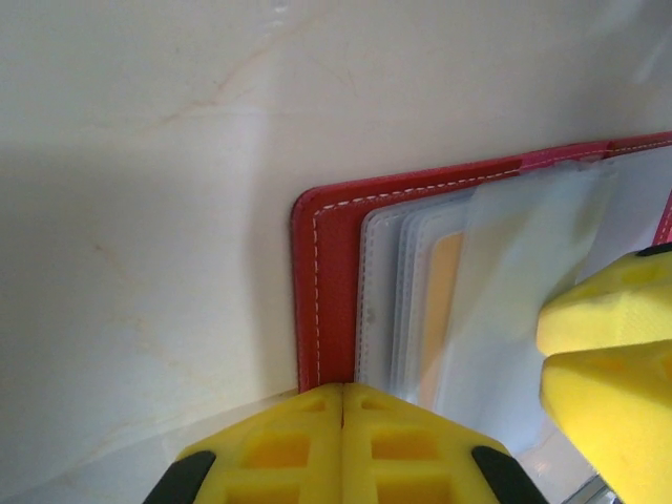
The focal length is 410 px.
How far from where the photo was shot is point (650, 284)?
10.4 centimetres

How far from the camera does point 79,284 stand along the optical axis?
2.23 inches

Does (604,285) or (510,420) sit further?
(510,420)

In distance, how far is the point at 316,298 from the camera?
0.078 metres

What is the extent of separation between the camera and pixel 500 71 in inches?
3.46

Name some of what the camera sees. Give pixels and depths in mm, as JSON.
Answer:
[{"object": "card holder", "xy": [323, 305], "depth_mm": 79}, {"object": "credit cards", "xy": [450, 288], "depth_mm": 95}]

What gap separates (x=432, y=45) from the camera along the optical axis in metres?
0.075

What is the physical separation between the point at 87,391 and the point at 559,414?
95 millimetres

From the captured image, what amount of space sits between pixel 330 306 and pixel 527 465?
0.174m

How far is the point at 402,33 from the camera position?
0.232 ft

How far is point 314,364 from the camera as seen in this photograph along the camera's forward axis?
0.084 meters

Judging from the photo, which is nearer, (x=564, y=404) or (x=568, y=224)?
(x=564, y=404)

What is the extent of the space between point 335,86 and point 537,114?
2.35 inches

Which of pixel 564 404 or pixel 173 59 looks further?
pixel 564 404

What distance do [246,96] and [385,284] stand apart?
0.045m

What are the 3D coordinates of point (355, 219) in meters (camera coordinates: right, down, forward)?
(0.004, -0.006, 0.077)

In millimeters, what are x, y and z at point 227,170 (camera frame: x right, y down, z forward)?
(-17, -12, 63)

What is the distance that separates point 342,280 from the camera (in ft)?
0.262
